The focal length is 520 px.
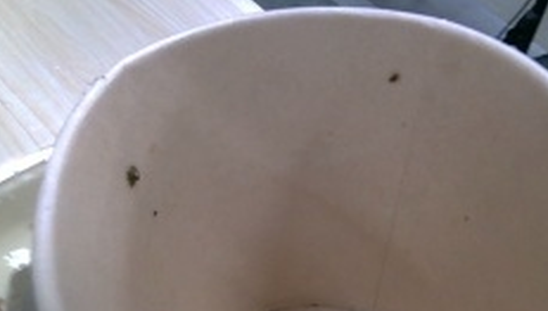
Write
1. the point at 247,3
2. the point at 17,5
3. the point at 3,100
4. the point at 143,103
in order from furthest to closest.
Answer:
the point at 247,3 > the point at 17,5 > the point at 3,100 > the point at 143,103

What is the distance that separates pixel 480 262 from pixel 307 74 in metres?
0.05

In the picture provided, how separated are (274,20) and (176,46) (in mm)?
19

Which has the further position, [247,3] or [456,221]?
[247,3]

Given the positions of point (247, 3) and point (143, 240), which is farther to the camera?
point (247, 3)

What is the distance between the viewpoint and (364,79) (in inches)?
4.19

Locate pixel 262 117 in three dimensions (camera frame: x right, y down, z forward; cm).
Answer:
(-0.3, -0.8, 11.6)

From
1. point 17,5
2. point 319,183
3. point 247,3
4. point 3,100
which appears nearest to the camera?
point 319,183

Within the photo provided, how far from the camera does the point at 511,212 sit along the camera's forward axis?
9.4 centimetres

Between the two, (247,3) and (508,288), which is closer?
(508,288)

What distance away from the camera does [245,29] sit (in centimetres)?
9.7

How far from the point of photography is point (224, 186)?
126 mm

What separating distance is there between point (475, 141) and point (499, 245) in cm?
2.1

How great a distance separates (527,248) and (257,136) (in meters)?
0.06

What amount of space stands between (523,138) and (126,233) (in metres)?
0.07

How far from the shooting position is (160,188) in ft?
0.34

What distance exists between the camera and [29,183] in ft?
0.57

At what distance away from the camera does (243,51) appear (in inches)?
3.90

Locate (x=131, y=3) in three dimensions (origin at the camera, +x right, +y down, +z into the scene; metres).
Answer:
(-0.122, -0.129, 0.449)

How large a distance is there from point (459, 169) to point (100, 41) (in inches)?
14.25

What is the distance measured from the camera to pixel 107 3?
1.450ft

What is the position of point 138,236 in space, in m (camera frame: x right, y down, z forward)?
(-0.026, 0.015, 0.096)

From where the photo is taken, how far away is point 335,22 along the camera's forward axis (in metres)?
0.10
